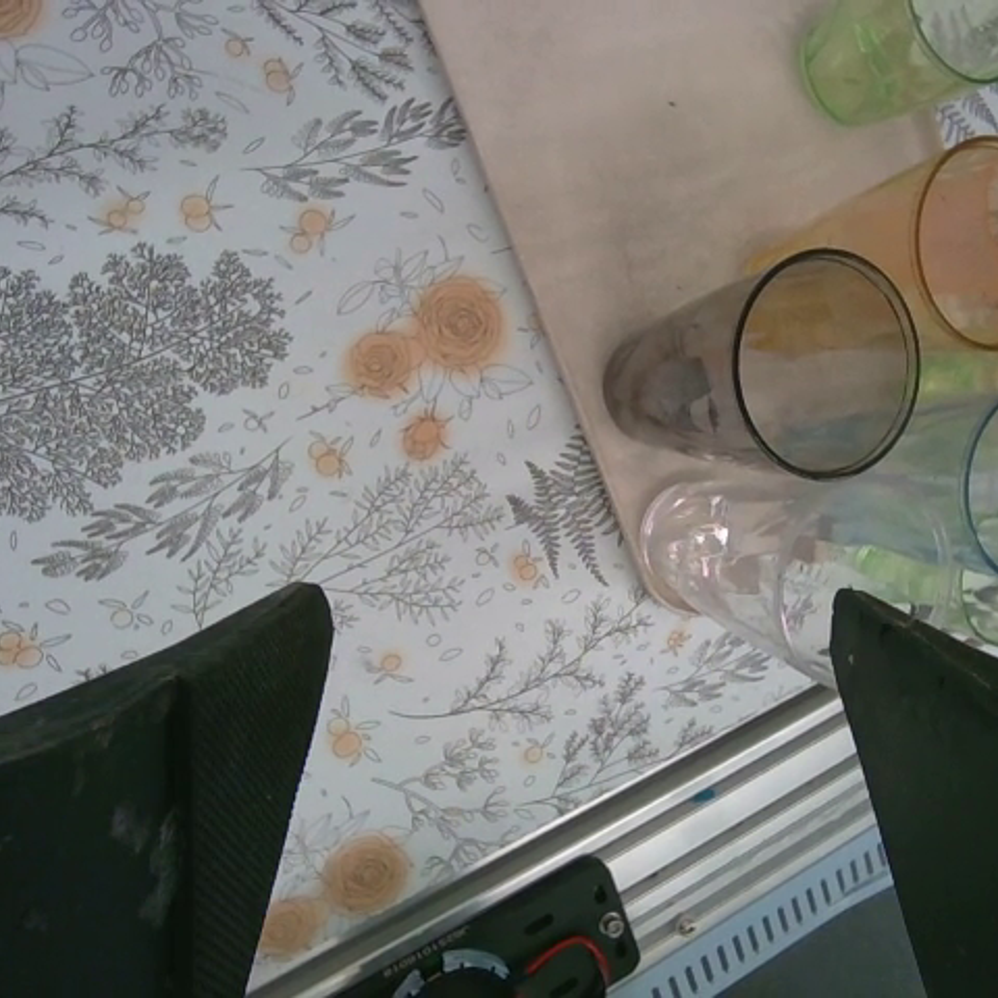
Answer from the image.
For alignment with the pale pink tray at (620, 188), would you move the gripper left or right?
Right
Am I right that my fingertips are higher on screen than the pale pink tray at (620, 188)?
No
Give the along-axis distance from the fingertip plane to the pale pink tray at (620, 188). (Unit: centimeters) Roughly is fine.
Roughly 30cm
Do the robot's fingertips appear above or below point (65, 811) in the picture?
Above
